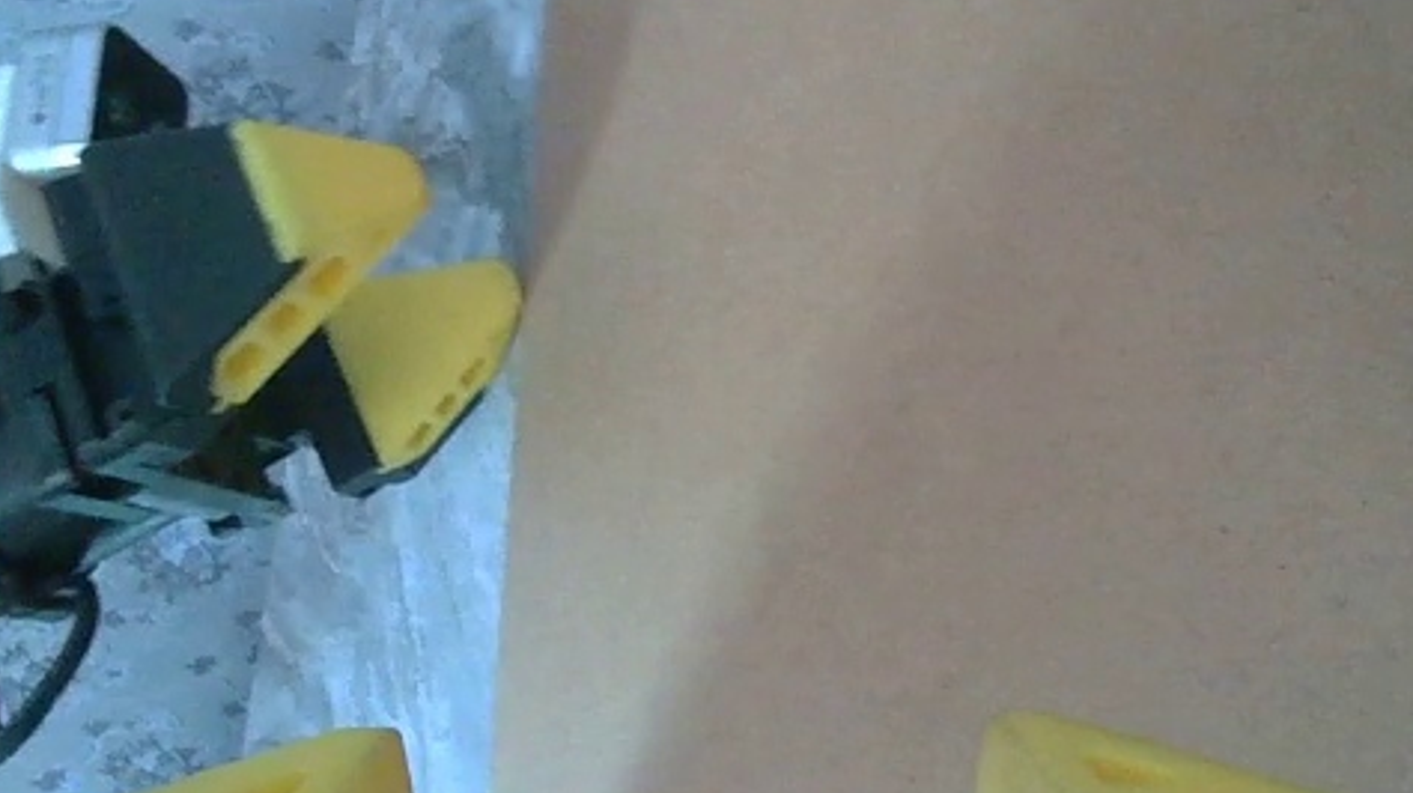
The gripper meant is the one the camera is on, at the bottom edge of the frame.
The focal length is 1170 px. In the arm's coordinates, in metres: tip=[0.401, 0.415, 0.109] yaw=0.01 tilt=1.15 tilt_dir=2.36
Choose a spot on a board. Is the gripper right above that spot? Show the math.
Board: at (1065, 156)
Where the gripper would land: (1298, 722)
Offset right in the picture: about -0.020 m
Offset up in the picture: about 0.079 m
Picture right, in the arm's axes = (cos(yaw), sin(yaw)) = (cos(0.01), sin(0.01)) = (1.000, 0.010)
Picture up, in the arm's axes = (-sin(yaw), cos(yaw)) = (-0.010, 1.000)
Move = offset right * picture right + offset up * picture up = -0.020 * (1.000, 0.010) + 0.079 * (-0.010, 1.000) = (-0.021, 0.079) m
Goal = tip + move = (0.401, 0.415) + (-0.021, 0.079) = (0.380, 0.494) m
Length of the move = sqrt((-0.021)^2 + 0.079^2) = 0.082 m
Lined up (within 0.02 m)? 0.082 >= 0.02, so no
